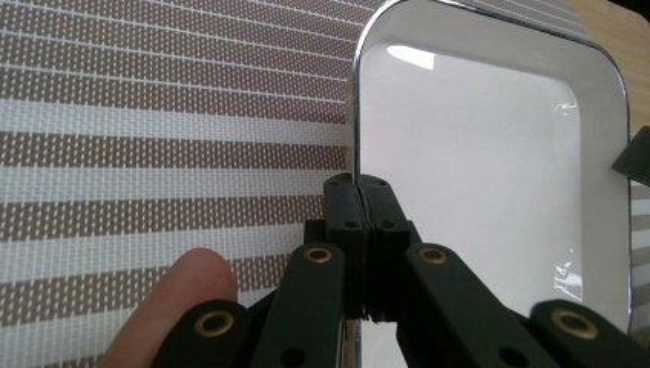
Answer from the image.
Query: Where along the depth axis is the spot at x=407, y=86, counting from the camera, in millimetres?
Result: 151mm
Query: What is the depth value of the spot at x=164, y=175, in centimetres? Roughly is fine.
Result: 15cm
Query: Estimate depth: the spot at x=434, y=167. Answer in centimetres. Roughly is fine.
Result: 15cm
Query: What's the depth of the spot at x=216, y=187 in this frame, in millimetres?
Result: 159mm
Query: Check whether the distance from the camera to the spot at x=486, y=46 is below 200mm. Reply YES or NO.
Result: YES
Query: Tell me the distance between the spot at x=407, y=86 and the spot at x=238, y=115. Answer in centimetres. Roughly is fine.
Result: 9cm
